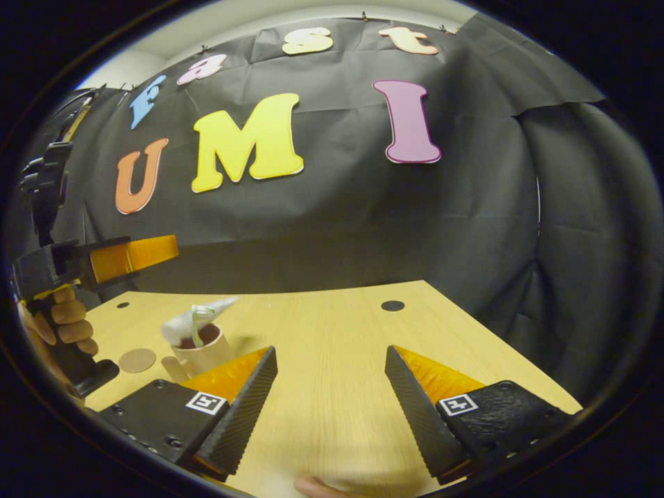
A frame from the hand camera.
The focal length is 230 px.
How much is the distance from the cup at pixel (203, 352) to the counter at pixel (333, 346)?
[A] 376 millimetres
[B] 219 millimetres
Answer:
[B]
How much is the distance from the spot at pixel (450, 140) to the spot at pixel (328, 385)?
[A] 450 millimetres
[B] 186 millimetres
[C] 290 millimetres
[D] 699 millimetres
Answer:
[D]
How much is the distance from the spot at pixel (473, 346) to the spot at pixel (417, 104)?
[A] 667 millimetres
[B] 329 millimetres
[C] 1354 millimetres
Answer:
[A]
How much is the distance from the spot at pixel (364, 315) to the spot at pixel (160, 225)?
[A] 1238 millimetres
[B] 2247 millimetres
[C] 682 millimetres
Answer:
[C]
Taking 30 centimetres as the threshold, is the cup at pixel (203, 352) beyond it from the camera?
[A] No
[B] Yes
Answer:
[A]
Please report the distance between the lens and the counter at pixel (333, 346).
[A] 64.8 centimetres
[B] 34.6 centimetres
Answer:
[B]
